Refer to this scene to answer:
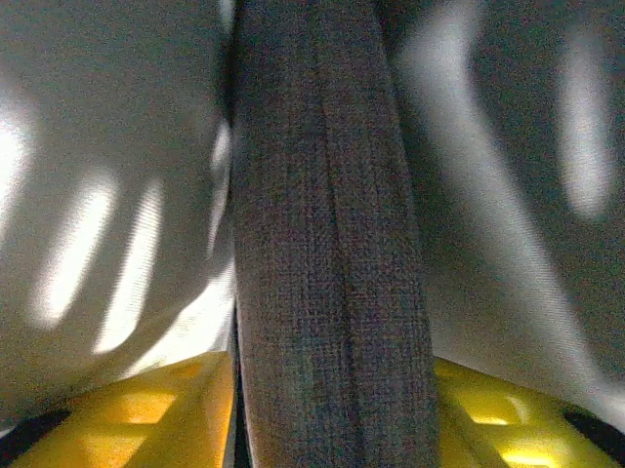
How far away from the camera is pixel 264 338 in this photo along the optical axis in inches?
2.77

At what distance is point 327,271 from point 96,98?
49mm

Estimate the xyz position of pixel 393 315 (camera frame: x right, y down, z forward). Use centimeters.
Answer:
(1.5, 1.4, 6.8)

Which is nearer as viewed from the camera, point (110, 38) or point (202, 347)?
point (110, 38)

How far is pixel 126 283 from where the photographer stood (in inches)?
3.17

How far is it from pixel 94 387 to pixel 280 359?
37mm

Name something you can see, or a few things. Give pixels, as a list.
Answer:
- dark woven band [327, 244]

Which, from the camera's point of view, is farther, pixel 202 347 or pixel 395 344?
pixel 202 347

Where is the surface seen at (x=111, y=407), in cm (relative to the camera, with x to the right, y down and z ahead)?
(-3.6, 3.1, 6.8)

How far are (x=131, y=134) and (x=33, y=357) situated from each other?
44 mm

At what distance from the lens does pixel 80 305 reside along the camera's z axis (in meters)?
0.074

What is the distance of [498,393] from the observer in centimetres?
7.1

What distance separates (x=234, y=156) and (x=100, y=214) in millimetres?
29

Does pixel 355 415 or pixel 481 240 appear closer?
pixel 355 415

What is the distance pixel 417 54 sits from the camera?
92 mm

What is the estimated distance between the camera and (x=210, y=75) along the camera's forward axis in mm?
80

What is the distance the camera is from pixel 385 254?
0.070 metres

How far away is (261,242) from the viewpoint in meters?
0.073
